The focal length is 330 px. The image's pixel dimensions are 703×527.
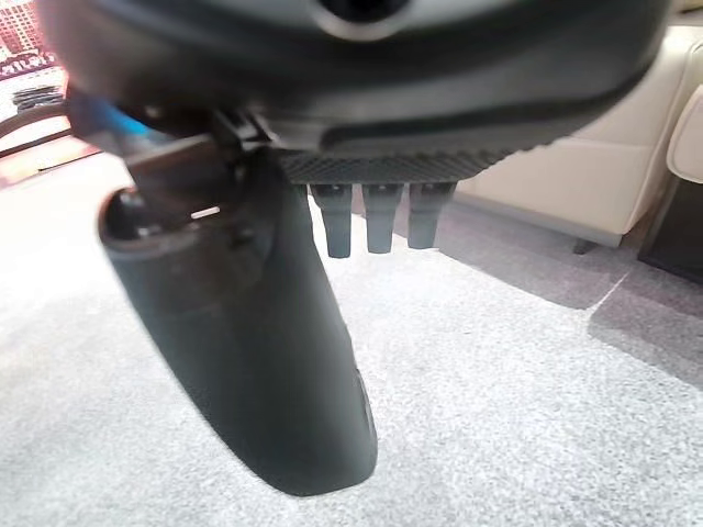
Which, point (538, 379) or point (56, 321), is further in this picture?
point (56, 321)

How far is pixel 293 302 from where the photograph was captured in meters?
0.06

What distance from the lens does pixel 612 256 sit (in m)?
0.63

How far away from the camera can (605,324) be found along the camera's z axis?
51.0 centimetres

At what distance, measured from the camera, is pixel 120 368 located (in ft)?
2.06

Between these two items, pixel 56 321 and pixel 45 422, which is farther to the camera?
pixel 56 321

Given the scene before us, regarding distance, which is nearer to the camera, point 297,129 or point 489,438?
point 297,129

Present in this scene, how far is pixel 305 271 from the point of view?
6.3 cm

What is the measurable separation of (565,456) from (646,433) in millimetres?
99

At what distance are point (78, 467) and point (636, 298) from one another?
91.2 centimetres

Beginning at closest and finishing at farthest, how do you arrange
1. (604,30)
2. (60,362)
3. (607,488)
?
(604,30), (607,488), (60,362)

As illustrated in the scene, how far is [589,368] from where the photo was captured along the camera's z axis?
1.495ft

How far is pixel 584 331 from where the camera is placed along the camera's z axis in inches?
19.97

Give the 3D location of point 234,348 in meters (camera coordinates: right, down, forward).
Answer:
(-0.021, 0.014, 0.058)

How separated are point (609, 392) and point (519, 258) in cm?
30.4

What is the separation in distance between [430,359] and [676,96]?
1.524ft

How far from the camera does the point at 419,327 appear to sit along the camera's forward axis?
0.57m

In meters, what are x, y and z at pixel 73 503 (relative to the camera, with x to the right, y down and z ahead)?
(-0.380, 0.317, 0.437)

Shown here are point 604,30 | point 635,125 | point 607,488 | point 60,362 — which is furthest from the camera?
point 60,362

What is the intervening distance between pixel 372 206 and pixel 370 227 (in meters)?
0.01

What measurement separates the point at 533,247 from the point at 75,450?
0.89 metres

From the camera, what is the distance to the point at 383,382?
0.49 metres

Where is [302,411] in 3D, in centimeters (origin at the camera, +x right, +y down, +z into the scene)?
(-1.0, 2.9, 6.7)
